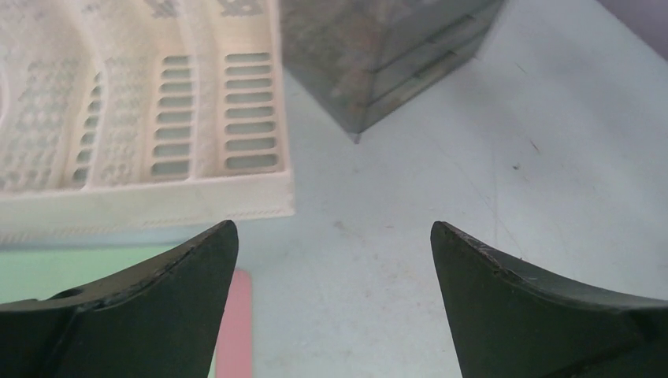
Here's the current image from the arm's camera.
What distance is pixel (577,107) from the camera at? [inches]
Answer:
18.7
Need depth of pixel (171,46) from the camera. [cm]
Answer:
43.4
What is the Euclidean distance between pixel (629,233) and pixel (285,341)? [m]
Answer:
0.406
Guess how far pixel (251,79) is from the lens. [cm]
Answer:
44.1
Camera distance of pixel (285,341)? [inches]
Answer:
12.3
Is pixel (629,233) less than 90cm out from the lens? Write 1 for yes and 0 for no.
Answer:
1
